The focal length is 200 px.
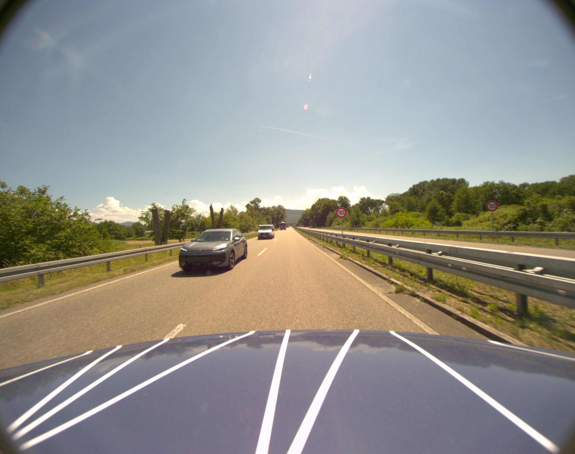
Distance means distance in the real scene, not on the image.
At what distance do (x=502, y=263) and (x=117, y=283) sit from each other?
1366 centimetres

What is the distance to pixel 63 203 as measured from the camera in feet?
33.9

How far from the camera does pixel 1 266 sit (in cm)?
813

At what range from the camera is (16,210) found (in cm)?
835

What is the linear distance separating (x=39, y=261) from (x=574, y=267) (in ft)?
64.1

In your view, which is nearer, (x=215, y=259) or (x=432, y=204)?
(x=215, y=259)

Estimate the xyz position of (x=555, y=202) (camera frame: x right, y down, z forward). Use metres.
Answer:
(18.61, -1.88, 14.08)

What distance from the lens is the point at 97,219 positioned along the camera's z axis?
1324 cm

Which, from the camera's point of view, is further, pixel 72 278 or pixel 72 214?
pixel 72 214

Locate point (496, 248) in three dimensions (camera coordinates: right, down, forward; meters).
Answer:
(11.52, 1.06, 11.21)

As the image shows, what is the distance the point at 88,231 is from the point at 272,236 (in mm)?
17986

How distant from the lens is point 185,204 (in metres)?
40.1

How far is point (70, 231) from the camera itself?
34.7 feet

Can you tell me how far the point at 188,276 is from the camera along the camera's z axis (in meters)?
7.18

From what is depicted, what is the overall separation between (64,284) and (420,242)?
20.0m

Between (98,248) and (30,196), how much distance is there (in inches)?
185

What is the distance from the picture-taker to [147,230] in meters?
38.1

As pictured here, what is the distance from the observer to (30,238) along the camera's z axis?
875 centimetres

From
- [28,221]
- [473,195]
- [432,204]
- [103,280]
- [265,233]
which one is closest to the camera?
[103,280]

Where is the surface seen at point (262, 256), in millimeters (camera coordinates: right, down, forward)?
(-1556, 1572, 11829)

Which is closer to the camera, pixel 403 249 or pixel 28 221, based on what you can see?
pixel 403 249

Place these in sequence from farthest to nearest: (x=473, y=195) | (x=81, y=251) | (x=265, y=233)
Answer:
(x=473, y=195), (x=265, y=233), (x=81, y=251)

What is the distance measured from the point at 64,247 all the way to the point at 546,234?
24657 millimetres
